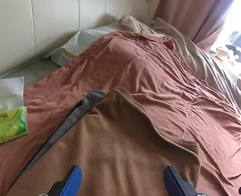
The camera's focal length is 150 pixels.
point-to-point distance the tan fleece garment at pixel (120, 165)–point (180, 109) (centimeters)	44.2
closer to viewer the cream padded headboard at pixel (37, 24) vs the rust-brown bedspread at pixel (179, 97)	cream padded headboard
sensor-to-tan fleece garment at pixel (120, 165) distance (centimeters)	21.9
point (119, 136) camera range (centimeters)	27.1
